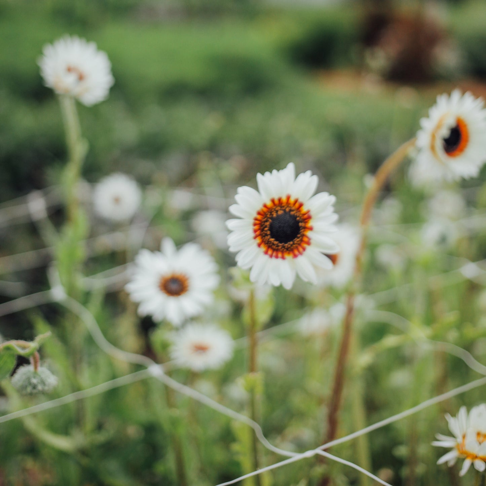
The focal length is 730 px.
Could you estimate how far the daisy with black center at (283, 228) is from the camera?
About 44.1 centimetres.
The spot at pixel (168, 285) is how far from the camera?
About 55.5 centimetres.
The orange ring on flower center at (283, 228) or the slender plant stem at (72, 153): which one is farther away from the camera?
The slender plant stem.
